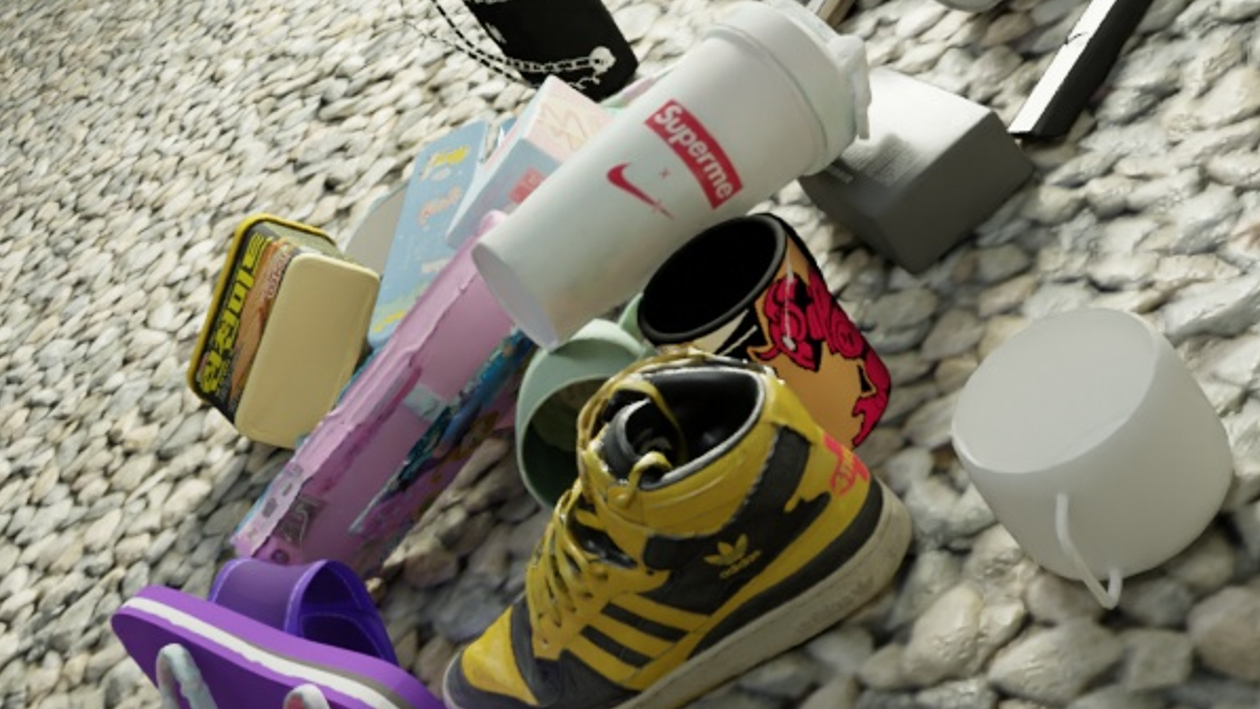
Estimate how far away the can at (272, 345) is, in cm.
124.9
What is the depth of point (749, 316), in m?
0.890
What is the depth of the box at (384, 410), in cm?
103.4
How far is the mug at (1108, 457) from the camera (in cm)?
75.0
